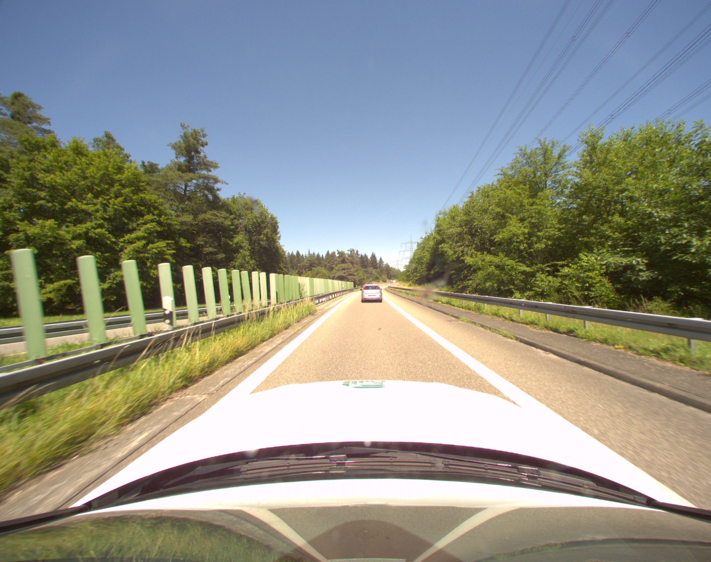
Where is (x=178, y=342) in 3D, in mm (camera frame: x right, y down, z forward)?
(-3084, 1055, 4516)

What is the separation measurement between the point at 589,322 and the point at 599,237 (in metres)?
9.42

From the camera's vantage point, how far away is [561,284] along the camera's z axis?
14299 millimetres

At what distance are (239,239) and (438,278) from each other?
31361mm

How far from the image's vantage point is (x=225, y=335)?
20.0 ft

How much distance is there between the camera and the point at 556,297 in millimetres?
12977

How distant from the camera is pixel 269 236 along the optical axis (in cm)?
3431

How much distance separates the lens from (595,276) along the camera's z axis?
10.7 m

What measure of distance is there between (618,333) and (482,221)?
18.7m

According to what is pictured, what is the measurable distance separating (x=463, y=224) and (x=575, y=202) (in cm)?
969

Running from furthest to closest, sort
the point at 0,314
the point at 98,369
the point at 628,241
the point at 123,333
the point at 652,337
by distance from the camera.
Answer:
the point at 0,314
the point at 628,241
the point at 123,333
the point at 652,337
the point at 98,369

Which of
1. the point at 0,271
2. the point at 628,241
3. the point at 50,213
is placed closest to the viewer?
the point at 628,241

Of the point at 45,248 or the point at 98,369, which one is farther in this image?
the point at 45,248

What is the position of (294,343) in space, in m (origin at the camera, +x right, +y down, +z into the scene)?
(-1.73, 1.66, 6.97)

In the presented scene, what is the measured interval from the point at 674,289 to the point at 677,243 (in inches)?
59.0

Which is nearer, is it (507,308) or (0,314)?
(507,308)

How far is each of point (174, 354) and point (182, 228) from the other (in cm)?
3039

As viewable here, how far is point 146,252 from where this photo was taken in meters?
24.0

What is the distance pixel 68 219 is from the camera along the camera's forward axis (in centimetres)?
2397

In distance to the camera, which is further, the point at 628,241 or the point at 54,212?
the point at 54,212

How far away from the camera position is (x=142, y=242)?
77.3 feet

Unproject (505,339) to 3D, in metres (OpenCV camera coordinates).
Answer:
(3.78, 1.54, 6.91)

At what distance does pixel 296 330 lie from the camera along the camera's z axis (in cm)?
842
